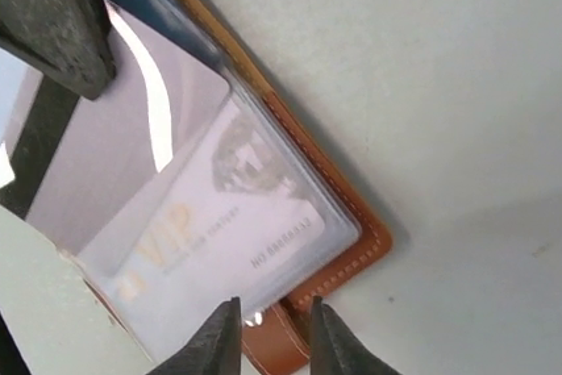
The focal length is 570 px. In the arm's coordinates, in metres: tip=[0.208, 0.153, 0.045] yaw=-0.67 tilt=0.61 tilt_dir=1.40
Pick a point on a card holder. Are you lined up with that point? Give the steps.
Card holder: at (277, 350)
Where the gripper would land, going straight down: (299, 277)
Offset right in the image: about -0.007 m
Offset up in the image: about -0.028 m
Image right, in the arm's axes = (cos(yaw), sin(yaw)) = (cos(-0.67), sin(-0.67)) = (0.784, -0.621)
Image up, in the arm's axes = (-sin(yaw), cos(yaw)) = (0.621, 0.784)
Move = offset right * image right + offset up * image up = -0.007 * (0.784, -0.621) + (-0.028) * (0.621, 0.784) = (-0.023, -0.018) m
Target = tip + move = (0.208, 0.153) + (-0.023, -0.018) = (0.185, 0.135) m
Length of the move = sqrt((-0.023)^2 + (-0.018)^2) = 0.029 m
Lined up (within 0.02 m)? 0.029 >= 0.02, so no
